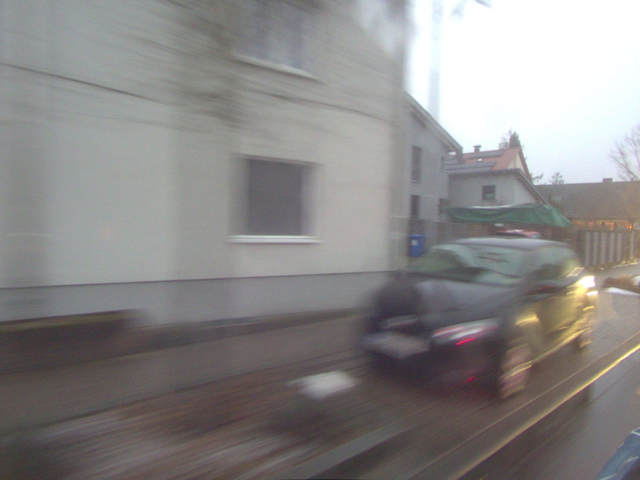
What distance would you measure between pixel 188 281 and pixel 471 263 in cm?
420

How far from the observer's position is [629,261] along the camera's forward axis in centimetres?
2100

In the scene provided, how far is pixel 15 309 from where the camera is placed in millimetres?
4953

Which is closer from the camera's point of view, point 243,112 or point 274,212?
point 243,112

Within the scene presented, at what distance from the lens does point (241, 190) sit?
6445 millimetres

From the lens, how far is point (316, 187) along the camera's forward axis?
704cm

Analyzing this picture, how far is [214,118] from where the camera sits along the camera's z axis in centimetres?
242

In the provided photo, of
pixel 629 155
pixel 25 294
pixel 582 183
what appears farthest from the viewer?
pixel 582 183

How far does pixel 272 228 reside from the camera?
6.75m

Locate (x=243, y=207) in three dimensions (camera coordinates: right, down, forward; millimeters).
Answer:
(-1248, -521, 6471)

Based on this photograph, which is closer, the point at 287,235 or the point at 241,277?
the point at 241,277

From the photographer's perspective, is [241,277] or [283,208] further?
[283,208]

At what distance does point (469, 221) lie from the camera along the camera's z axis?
1855cm

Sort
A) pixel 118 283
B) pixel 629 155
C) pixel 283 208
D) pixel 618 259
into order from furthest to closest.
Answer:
1. pixel 618 259
2. pixel 629 155
3. pixel 283 208
4. pixel 118 283

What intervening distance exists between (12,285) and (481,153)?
4382cm

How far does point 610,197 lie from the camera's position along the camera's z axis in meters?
47.2

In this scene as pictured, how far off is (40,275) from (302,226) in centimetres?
383

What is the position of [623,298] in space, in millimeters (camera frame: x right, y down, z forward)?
(7316, 1346, 9502)

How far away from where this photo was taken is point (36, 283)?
16.5 ft

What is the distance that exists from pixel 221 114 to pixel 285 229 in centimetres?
442

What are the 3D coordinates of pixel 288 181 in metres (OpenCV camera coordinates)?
(-0.55, -0.98, 6.85)

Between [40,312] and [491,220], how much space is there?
17176 millimetres

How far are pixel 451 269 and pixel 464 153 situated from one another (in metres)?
42.1
